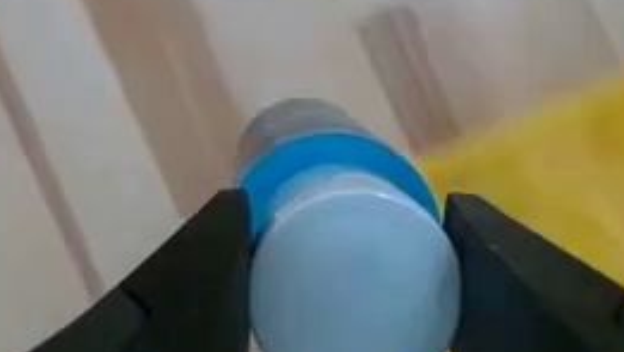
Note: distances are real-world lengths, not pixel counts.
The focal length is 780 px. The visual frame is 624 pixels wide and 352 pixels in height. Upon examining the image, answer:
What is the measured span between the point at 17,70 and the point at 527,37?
0.194 metres

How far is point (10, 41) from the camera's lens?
285 millimetres

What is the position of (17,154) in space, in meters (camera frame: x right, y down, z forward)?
(-0.111, -0.008, 0.289)

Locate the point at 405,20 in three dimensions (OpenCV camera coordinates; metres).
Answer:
(0.035, -0.060, 0.294)

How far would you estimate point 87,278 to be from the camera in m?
0.295

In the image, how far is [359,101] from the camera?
11.64 inches

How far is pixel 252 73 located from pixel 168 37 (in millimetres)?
34

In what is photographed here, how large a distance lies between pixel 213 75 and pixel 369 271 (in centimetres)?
20.7

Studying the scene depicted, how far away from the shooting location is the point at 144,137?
292 mm

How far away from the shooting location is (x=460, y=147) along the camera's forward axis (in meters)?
0.294

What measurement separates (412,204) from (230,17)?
20.9 cm

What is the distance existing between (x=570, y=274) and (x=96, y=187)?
0.237m

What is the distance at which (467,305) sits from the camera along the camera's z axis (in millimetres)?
93

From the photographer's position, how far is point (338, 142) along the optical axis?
114 millimetres

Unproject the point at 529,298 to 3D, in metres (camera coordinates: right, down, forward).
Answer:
(0.020, 0.011, 0.076)

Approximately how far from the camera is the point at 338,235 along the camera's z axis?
9.5 cm

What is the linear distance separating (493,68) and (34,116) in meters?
0.175

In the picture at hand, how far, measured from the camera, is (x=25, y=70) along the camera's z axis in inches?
11.27
